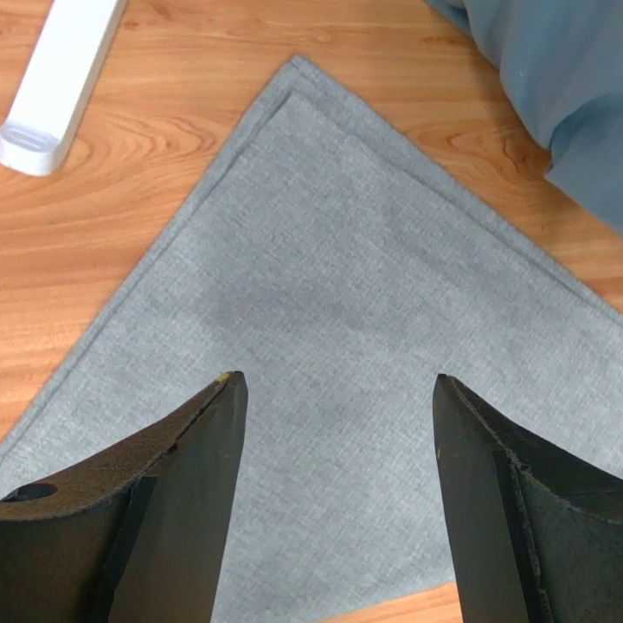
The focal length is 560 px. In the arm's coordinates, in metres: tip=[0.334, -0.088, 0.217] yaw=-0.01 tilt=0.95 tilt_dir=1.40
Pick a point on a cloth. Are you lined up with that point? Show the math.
Cloth: pixel (331, 278)
Spot straight below the gripper: (271, 364)
Offset right in the image ≈ 0.037 m
Offset up in the image ≈ 0.055 m
Image right, in the arm's axes = (cos(yaw), sin(yaw)) = (cos(-0.01), sin(-0.01)) = (1.000, -0.010)
Image up, in the arm's axes = (-sin(yaw), cos(yaw)) = (0.010, 1.000)
Move = offset right * image right + offset up * image up = 0.037 * (1.000, -0.010) + 0.055 * (0.010, 1.000) = (0.038, 0.055) m
Target = tip + move = (0.334, -0.088) + (0.038, 0.055) = (0.372, -0.033) m
Distance to move = sqrt(0.038^2 + 0.055^2) = 0.067 m
Lined up (within 0.02 m)? 0.067 >= 0.02, so no
